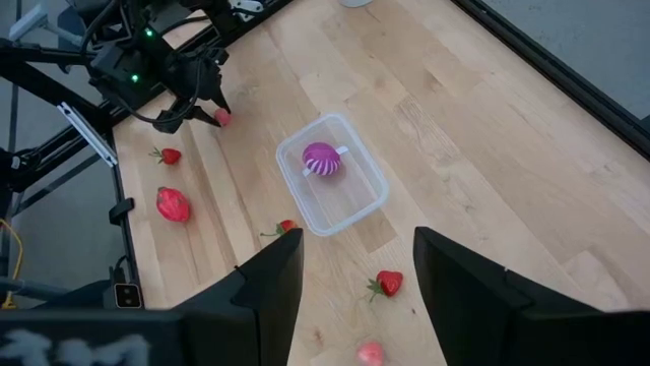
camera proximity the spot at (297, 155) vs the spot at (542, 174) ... The spot at (542, 174).
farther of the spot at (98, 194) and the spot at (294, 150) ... The spot at (98, 194).
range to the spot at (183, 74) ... 53 centimetres.
